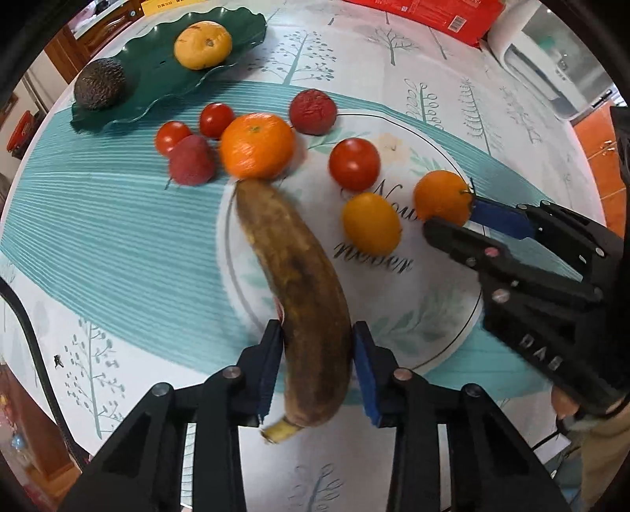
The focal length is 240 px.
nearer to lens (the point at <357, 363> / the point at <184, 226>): The point at <357, 363>
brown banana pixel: <299, 292>
